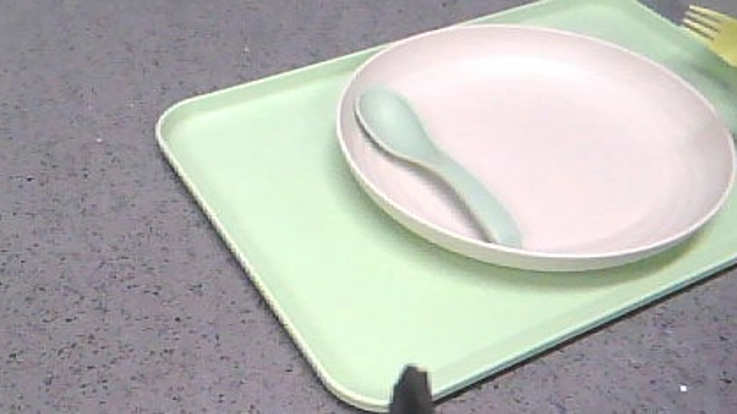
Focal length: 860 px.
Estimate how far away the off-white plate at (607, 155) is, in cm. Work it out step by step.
Physical size ≈ 22.2 cm
Edge pixels: (337, 115), (732, 181)
Size in the image = sqrt((732 - 337)^2 + (181 - 115)^2) = 400 px
Distance from the camera = focal length * physical size / size in the image = 860 * 22.2 / 400 = 47.7 cm
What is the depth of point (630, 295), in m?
0.442
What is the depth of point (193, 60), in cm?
60.0
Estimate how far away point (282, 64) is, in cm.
59.8
